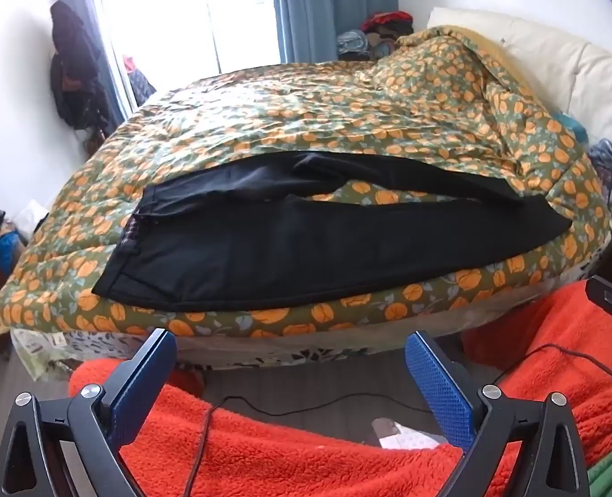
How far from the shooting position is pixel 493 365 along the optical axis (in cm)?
57.6

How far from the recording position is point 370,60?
2.088 metres

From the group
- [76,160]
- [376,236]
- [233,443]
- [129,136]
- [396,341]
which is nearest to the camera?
[233,443]

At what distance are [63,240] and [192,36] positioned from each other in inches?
105.75

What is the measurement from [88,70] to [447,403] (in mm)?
2840

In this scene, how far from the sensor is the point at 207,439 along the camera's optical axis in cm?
18.9

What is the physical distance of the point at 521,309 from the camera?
458 millimetres

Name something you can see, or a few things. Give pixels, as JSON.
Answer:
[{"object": "cream headboard", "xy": [563, 72]}, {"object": "window", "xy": [165, 22]}, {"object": "black cable", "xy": [200, 450]}]

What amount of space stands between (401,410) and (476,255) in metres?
0.504

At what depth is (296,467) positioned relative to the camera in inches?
6.78

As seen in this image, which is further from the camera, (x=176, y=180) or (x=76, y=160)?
(x=76, y=160)

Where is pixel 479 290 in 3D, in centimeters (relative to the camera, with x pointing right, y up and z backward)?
(28.5, -6.6, -39.0)

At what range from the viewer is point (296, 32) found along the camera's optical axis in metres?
1.855

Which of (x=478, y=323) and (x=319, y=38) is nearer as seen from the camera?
(x=478, y=323)

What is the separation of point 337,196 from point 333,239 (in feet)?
0.402

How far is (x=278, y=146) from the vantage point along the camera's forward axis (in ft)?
2.281

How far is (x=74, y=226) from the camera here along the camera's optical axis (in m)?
0.548

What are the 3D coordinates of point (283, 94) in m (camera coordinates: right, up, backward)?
(-0.093, 0.698, -1.121)
